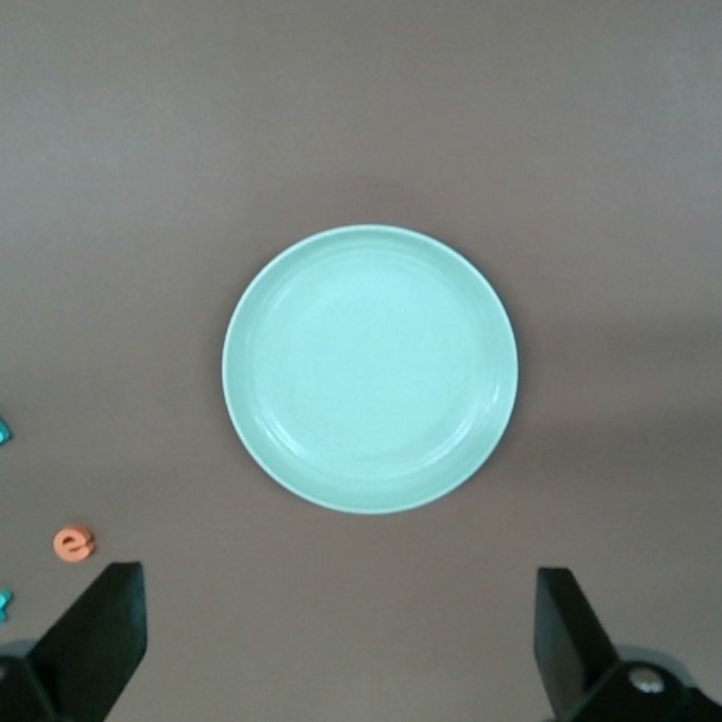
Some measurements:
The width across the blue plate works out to 19.7 centimeters.
